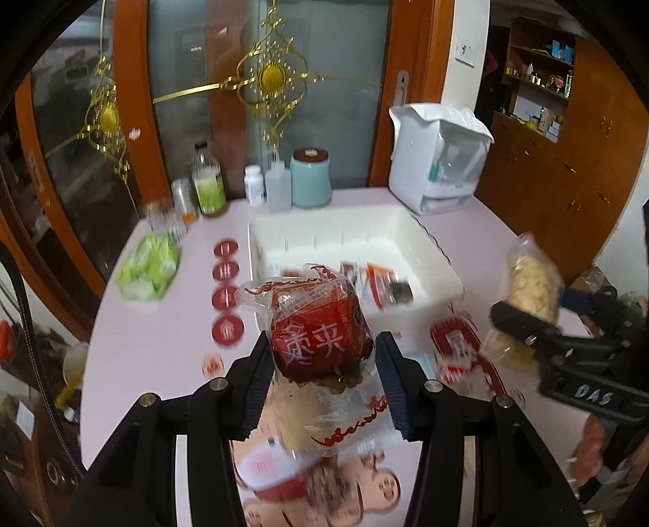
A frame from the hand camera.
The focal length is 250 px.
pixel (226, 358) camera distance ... 339 mm
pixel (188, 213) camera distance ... 539 mm
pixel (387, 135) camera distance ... 616 mm
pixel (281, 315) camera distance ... 106 mm
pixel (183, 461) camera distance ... 224 mm
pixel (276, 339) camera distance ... 103 mm
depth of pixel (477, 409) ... 63 mm
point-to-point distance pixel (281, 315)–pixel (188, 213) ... 560 mm
